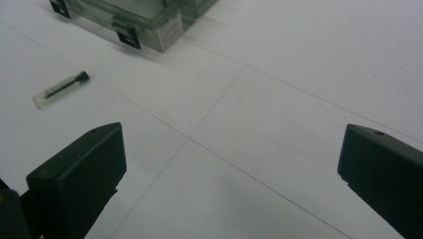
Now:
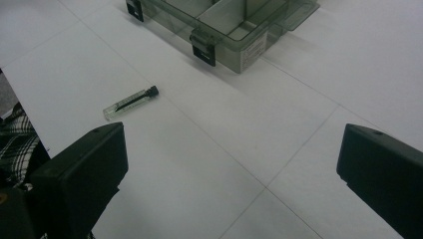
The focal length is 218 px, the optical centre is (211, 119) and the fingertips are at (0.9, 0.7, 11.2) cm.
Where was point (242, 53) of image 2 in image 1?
[159, 31]
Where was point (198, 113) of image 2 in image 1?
[127, 89]
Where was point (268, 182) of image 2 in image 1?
[191, 134]
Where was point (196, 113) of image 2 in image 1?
[125, 89]
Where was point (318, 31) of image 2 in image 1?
[228, 12]
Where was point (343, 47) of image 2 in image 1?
[248, 23]
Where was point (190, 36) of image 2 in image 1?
[112, 23]
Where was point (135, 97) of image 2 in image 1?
[65, 83]
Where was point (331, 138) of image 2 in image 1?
[240, 92]
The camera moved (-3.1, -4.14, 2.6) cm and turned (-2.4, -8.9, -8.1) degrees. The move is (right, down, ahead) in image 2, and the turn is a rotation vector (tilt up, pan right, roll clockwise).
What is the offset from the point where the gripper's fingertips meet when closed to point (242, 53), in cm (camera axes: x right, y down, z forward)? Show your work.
Same point in image 1: (159, 31)
Lens distortion: small
Corrected for the turn = (159, 31) rotated by (2.4, 8.9, 8.1) degrees = (206, 18)
Shift in x = 206 − 242 = -36 px
Pixels from centre = 206 − 211 = -5 px
Depth = (focal length × move right − pixels from centre × move ahead) ÷ shift = (218 × (-3.1) − (-5) × 2.6) ÷ (-36) = (-675.8 − (-13)) ÷ (-36) = -662.8 ÷ (-36) = 18.4 cm
Right of the camera = (x − centre x) × depth ÷ focal length = (242 − 211) × 18.4 ÷ 218 = 2.6 cm
Down from the camera = (y − centre y) × depth ÷ focal length = (53 − 119) × 18.4 ÷ 218 = -5.6 cm
Offset = (right, down, depth) − fingertips = (2.6, -5.6, 18.4) − (0.9, 0.7, 11.2) = (1.7, -6.3, 7.2) cm
Between the fingers? no
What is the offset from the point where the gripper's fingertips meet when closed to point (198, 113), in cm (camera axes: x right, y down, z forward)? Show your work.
Same point in image 1: (127, 89)
Lens distortion: small
Corrected for the turn = (127, 89) rotated by (2.4, 8.9, 8.1) degrees = (169, 72)
Shift in y = 72 − 113 = -41 px
Pixels from centre = 72 − 119 = -47 px
Depth = (focal length × move down − pixels from centre × move ahead) ÷ shift = (218 × (-4.14) − (-47) × 2.6) ÷ (-41) = (-902.52 − (-122.2)) ÷ (-41) = -780.32 ÷ (-41) = 19.0 cm
Right of the camera = (x − centre x) × depth ÷ focal length = (198 − 211) × 19.0 ÷ 218 = -1.1 cm
Down from the camera = (y − centre y) × depth ÷ focal length = (113 − 119) × 19.0 ÷ 218 = -0.5 cm
Offset = (right, down, depth) − fingertips = (-1.1, -0.5, 19.0) − (0.9, 0.7, 11.2) = (-2.0, -1.2, 7.8) cm
Between the fingers? no
